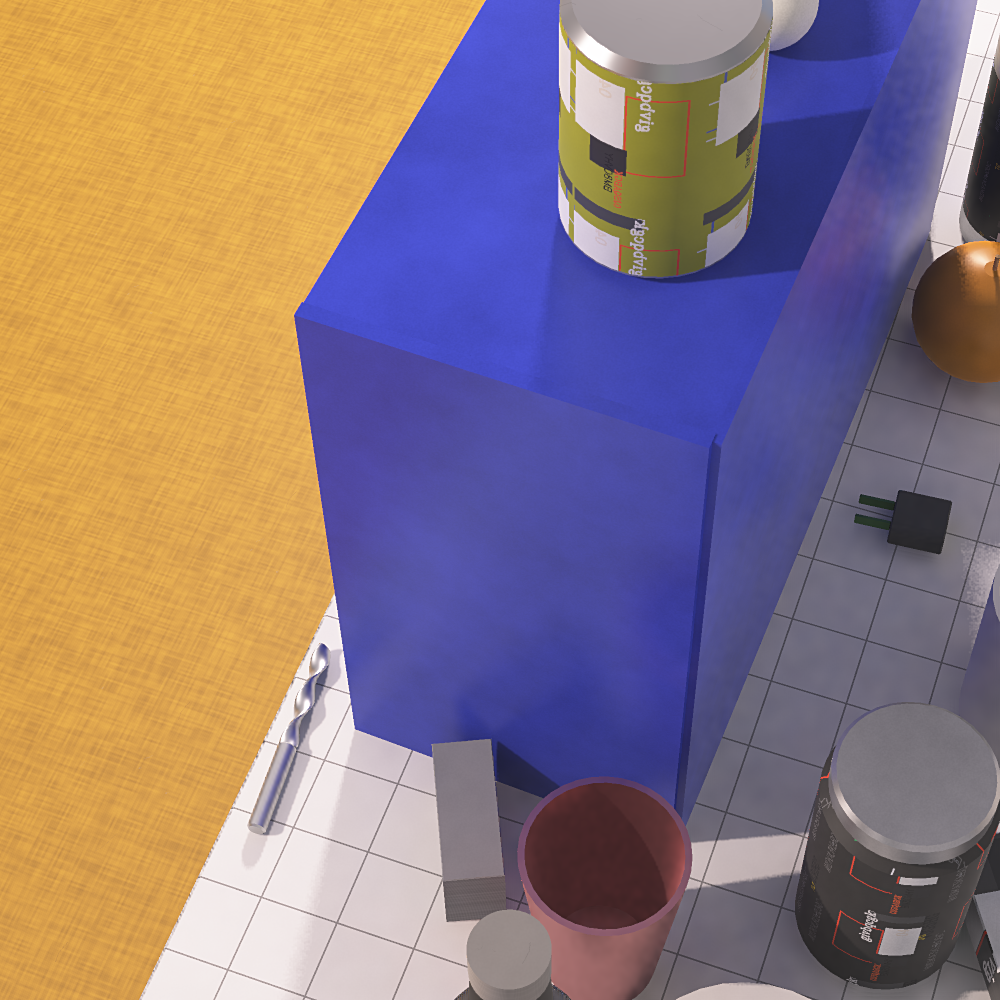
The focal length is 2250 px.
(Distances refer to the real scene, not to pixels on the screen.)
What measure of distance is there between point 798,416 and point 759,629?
0.154 metres

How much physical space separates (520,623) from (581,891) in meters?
0.150

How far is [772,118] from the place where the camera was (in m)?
0.895

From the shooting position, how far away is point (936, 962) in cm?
100.8

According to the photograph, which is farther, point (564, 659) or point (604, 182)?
point (564, 659)

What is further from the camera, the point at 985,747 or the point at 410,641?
the point at 410,641

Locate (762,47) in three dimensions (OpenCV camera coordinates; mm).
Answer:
(90, -155, 773)

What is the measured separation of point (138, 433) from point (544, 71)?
1.228 metres

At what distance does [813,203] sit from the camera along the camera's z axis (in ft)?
2.851

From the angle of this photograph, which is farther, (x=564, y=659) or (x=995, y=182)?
(x=995, y=182)

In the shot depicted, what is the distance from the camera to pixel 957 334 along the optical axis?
117.2 centimetres

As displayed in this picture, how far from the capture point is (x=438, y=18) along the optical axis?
2388 mm

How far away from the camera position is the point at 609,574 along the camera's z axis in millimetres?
897

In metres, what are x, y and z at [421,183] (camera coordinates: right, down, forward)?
(-0.031, -0.124, 0.879)

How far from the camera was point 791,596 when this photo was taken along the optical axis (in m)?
1.142

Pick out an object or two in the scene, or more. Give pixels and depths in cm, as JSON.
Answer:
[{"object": "block", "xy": [469, 829], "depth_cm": 102.2}, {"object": "can", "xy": [660, 129], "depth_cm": 77.9}]

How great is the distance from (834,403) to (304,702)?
11.72 inches

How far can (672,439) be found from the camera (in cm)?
80.8
